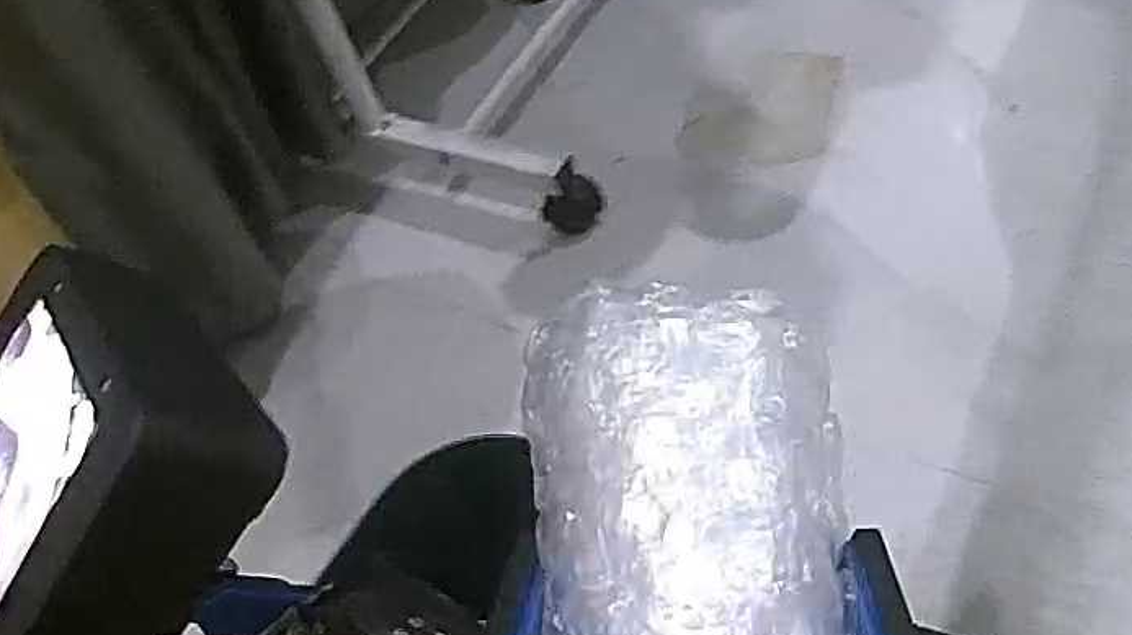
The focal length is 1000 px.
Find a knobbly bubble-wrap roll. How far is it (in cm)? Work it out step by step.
Position in the image: (685, 438)
Edges: (547, 576), (837, 556)
Size in pixels = sqrt((837 - 547)^2 + (576 - 556)^2) = 291 px
Real size: about 3.2 cm
Distance = focal length * real size / size in pixels = 1000 * 3.2 / 291 = 11.0 cm
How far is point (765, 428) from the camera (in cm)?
11.3
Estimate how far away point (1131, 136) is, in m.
0.342
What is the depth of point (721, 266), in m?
0.774
